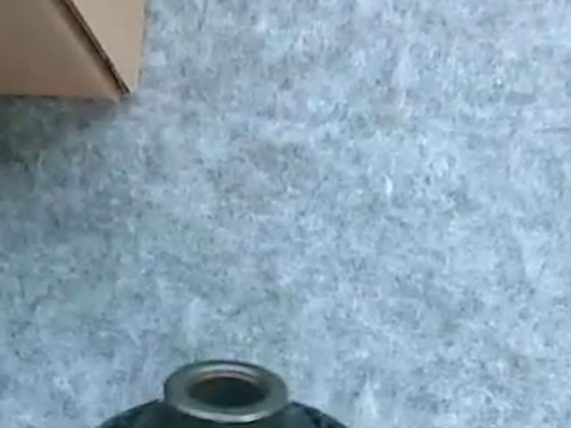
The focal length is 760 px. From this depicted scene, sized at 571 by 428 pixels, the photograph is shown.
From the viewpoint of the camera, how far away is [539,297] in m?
0.168

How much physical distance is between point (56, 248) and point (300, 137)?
2.46 inches

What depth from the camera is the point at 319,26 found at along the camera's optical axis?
0.184 m

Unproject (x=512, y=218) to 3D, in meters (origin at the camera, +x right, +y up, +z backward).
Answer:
(0.052, -0.001, -0.172)

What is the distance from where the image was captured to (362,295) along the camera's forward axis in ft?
0.560

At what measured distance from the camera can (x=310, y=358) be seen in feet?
0.554

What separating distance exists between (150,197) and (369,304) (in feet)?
0.185

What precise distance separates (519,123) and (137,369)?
0.341ft

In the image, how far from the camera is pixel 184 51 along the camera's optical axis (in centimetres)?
18.6

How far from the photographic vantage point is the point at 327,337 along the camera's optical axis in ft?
0.556

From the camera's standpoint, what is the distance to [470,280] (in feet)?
0.556

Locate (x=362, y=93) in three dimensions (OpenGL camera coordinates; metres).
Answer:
(0.018, 0.028, -0.180)

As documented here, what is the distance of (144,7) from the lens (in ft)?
0.611

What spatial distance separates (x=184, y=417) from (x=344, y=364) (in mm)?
66

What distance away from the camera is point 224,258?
0.574 ft

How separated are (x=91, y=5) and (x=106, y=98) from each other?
0.036 metres

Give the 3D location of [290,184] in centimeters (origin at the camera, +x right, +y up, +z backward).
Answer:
(0.1, 0.7, -17.7)

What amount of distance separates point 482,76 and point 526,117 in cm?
1.4
